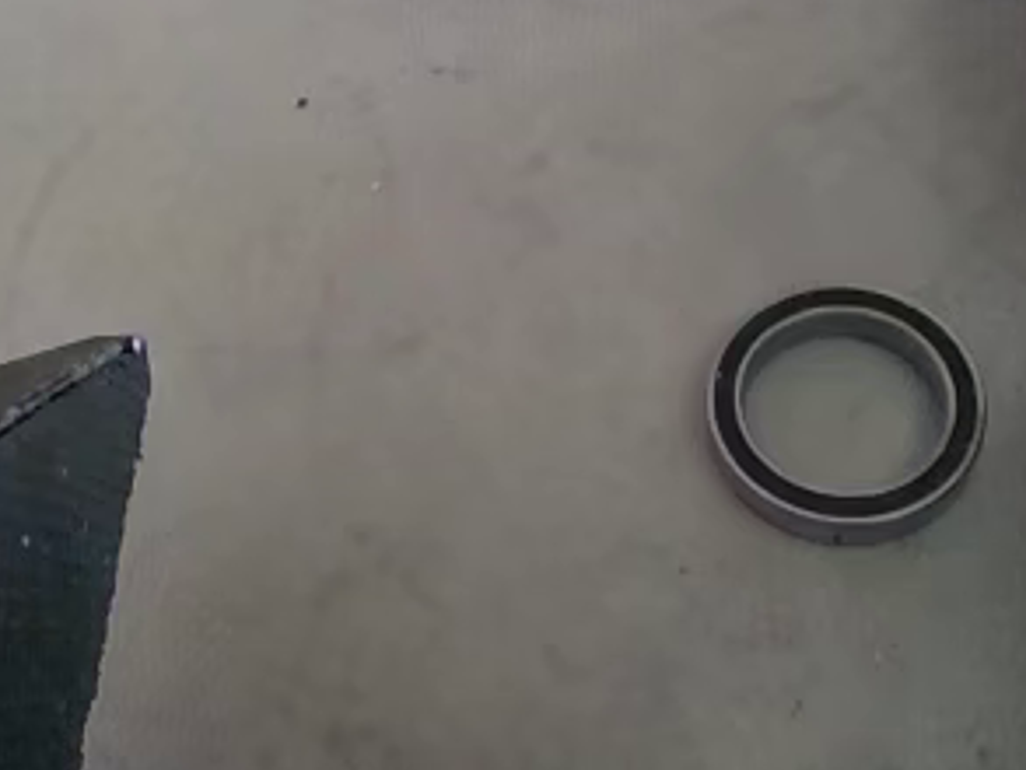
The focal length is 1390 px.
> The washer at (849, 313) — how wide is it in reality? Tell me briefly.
Measured across, the washer at (849, 313) comes to 0.8in.
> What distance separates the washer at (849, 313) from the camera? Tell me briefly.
The washer at (849, 313) is at a depth of 4.3in.
